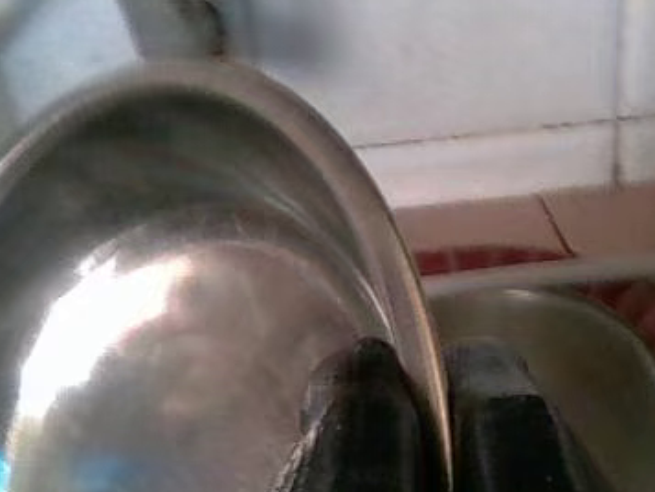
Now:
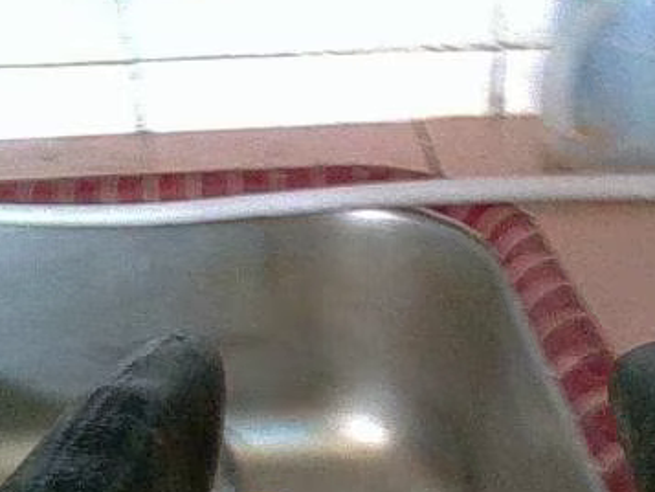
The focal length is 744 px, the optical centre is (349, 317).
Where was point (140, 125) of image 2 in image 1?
hidden
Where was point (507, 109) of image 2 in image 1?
[629, 179]
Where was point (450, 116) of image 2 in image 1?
[571, 189]
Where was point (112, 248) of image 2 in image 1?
hidden
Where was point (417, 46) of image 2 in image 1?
[535, 125]
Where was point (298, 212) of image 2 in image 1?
[437, 295]
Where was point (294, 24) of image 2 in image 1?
[419, 114]
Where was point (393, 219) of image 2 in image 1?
[527, 298]
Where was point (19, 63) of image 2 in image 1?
hidden
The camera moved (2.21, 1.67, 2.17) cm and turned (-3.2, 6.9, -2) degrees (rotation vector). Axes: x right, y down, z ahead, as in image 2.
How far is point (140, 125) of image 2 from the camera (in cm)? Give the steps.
In image 1: hidden, so can't triangulate
Estimated depth ≈ 39.6 cm
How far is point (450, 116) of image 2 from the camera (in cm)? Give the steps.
In image 1: (571, 189)
Lens distortion: small
Corrected for the turn = (571, 189) rotated by (3.2, -6.9, 2) degrees = (483, 156)
Disparity in y = 156 − 116 = 40 px
Pixels from centre = 156 − 317 = -161 px
Depth = (focal length × move down − pixels from centre × move ahead) ÷ disparity = (744 × 1.67 − (-161) × 2.17) ÷ 40 = (1242.48 − (-349.37)) ÷ 40 = 1591.85 ÷ 40 = 39.8 cm
